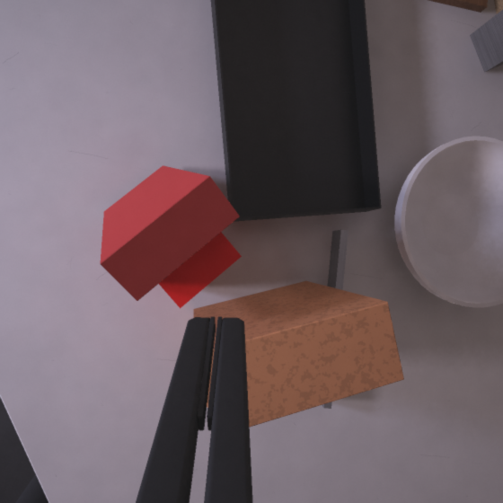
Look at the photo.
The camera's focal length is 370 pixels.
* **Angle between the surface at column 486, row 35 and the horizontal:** 90 degrees
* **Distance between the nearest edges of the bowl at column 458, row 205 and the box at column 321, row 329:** 4.0in
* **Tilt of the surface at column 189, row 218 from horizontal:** 18 degrees
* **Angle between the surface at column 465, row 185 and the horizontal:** 19 degrees
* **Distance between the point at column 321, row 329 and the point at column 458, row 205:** 12.6in
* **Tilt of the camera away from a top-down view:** 9 degrees
